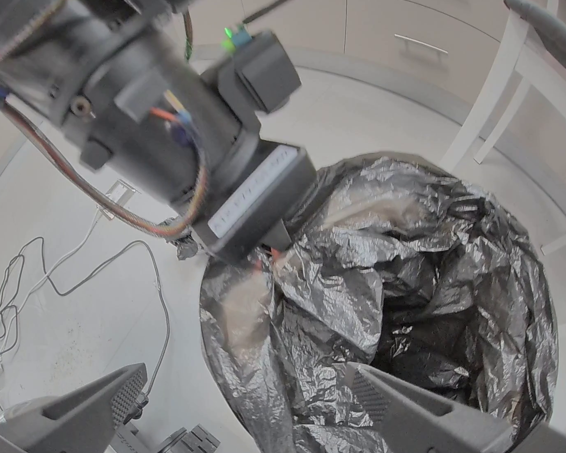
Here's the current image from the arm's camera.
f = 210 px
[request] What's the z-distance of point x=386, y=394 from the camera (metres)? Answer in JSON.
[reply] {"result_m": 0.059}
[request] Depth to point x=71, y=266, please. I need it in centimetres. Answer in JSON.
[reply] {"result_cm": 41.9}
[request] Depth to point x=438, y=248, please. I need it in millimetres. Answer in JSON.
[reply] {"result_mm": 151}
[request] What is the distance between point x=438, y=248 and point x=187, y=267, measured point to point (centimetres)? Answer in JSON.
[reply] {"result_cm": 41.9}
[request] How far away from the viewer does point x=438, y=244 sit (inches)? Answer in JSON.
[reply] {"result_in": 6.0}
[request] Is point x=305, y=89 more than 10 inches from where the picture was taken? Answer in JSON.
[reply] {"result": true}
